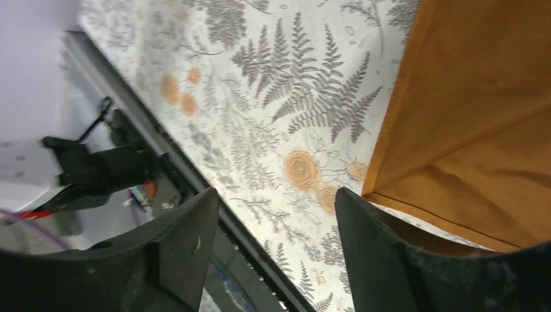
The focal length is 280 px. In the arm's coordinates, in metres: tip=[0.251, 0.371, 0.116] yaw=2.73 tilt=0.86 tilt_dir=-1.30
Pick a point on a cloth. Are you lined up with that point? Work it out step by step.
Cloth: at (460, 171)
Going straight down, the gripper lands at: (358, 154)
Offset right in the picture ≈ 0.075 m
Offset up in the picture ≈ -0.003 m
Picture right, in the arm's axes = (cos(yaw), sin(yaw)) = (cos(2.73), sin(2.73)) = (-0.916, 0.400)
Picture up, in the arm's axes = (-sin(yaw), cos(yaw)) = (-0.400, -0.916)
Move = offset right · picture right + offset up · picture up = 0.075 · (-0.916, 0.400) + (-0.003) · (-0.400, -0.916) = (-0.067, 0.033) m
Goal = tip + move = (0.251, 0.371) + (-0.067, 0.033) = (0.184, 0.404) m
Length of the move = √((-0.067)² + 0.033²) = 0.075 m
Lined up (within 0.02 m)? 0.075 ≥ 0.02, so no
